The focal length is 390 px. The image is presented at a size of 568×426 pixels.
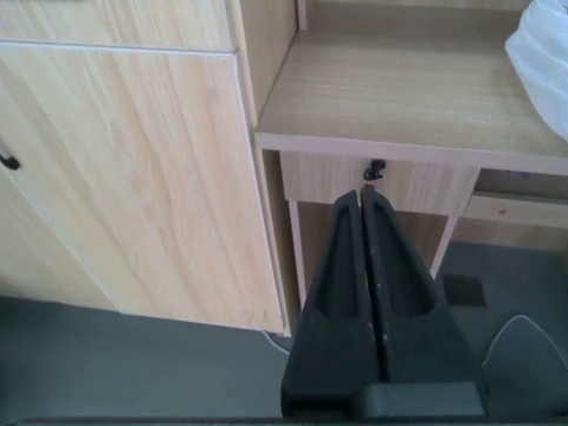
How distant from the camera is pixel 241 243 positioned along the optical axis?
697 mm

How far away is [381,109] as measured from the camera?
53.7 cm

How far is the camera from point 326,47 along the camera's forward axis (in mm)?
652

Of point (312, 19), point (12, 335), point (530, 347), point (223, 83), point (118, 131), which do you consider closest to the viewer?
point (223, 83)

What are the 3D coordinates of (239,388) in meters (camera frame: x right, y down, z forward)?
(-0.098, 0.405, 0.915)

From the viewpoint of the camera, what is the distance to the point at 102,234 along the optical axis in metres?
0.76

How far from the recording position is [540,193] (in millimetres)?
534

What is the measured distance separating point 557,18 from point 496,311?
76.9cm

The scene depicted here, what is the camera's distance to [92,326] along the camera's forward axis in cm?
104.2

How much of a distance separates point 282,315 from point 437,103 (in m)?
0.55

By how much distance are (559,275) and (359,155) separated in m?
0.89

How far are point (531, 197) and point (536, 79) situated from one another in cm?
16.0

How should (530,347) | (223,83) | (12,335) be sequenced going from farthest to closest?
(12,335) > (530,347) > (223,83)

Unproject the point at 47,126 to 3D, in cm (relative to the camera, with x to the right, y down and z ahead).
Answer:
(-32.0, -11.8, 58.5)

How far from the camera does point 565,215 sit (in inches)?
20.96

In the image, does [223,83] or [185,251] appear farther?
[185,251]

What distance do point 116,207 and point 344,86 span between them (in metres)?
0.42

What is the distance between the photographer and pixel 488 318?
3.206ft

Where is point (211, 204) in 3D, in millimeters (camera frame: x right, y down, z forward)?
(-111, -11, 639)

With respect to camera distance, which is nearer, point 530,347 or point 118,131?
point 118,131

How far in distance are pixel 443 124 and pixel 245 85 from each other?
0.26 m

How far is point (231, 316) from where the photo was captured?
2.976 ft

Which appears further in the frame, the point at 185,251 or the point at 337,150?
the point at 185,251
